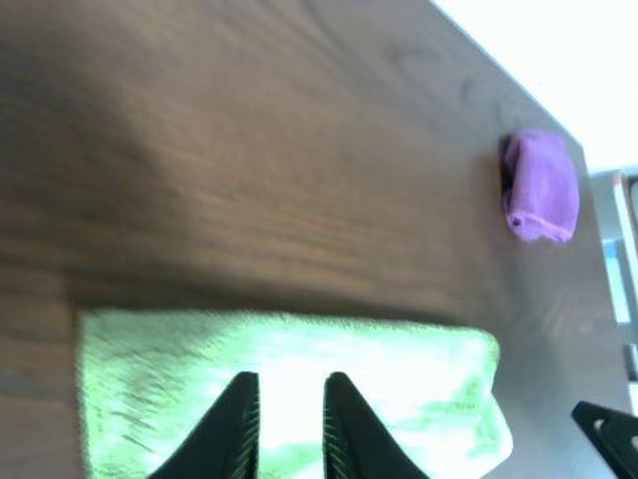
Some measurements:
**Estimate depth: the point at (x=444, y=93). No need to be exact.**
44 centimetres.

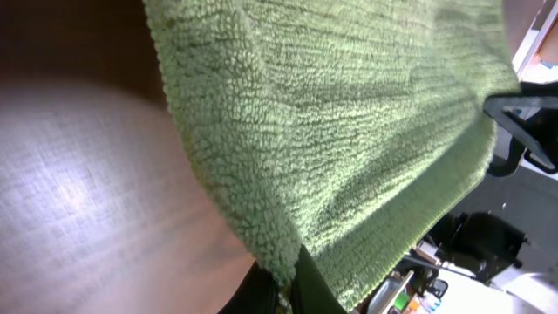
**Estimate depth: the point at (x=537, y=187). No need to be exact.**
221 centimetres.

